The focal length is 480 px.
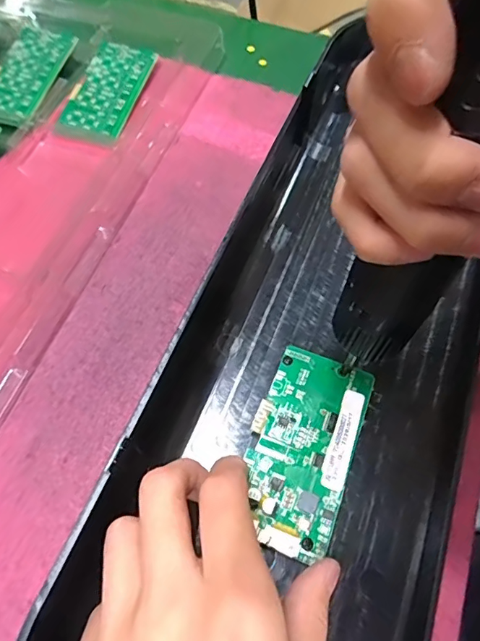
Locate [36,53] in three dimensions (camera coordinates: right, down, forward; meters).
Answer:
(-0.158, -0.208, 0.375)

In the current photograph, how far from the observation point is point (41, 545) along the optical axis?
215 millimetres

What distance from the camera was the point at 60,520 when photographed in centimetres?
22.0

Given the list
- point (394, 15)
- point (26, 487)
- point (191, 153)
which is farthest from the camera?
point (191, 153)

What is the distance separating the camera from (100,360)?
0.260 m

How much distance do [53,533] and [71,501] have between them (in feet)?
0.049

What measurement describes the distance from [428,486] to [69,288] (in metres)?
0.218

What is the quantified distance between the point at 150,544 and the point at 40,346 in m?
0.139

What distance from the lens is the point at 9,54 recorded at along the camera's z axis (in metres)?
0.375

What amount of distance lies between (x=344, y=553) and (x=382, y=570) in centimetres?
1.7

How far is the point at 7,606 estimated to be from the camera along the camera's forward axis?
8.01 inches

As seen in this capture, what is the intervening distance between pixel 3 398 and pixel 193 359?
0.100 m

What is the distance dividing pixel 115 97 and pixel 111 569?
12.32 inches

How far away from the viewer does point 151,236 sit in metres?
0.300

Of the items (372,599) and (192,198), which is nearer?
(372,599)

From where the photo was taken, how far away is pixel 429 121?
0.380ft

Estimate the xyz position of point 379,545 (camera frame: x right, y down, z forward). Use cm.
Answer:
(6.3, 10.1, 21.5)

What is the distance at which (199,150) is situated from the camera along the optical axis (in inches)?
13.28

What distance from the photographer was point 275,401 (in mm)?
242

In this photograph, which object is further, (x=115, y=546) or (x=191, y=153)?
(x=191, y=153)

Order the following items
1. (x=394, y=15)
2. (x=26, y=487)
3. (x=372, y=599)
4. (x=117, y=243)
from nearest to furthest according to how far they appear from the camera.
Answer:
(x=394, y=15), (x=372, y=599), (x=26, y=487), (x=117, y=243)

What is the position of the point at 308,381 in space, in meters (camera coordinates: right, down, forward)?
(0.035, 0.031, 0.245)

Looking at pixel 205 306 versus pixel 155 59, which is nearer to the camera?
pixel 205 306
